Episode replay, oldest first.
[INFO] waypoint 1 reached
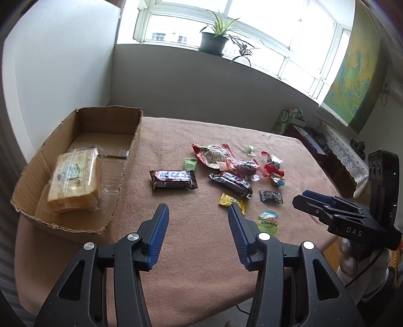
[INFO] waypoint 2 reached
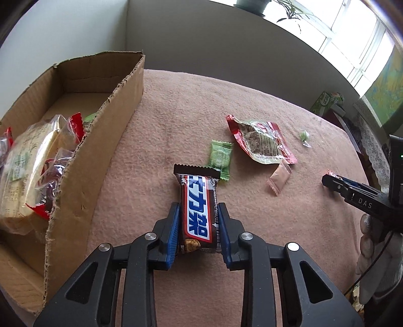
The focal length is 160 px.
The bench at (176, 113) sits 18 cm from the camera.
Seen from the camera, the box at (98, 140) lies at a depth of 9 cm.
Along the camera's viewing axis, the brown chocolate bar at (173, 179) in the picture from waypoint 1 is 24 cm out.
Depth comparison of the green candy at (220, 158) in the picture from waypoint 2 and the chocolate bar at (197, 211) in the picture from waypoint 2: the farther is the green candy.
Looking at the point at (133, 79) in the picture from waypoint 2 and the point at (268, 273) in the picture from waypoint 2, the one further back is the point at (133, 79) in the picture from waypoint 2.
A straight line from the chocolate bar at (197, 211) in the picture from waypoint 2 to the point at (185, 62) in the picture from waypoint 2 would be 71 cm long.
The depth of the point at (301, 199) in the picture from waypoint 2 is 16 cm.
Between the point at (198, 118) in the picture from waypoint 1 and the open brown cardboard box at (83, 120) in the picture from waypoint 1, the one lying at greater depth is the point at (198, 118) in the picture from waypoint 1.
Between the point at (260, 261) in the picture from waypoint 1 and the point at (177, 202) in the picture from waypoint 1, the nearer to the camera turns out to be the point at (260, 261) in the picture from waypoint 1.
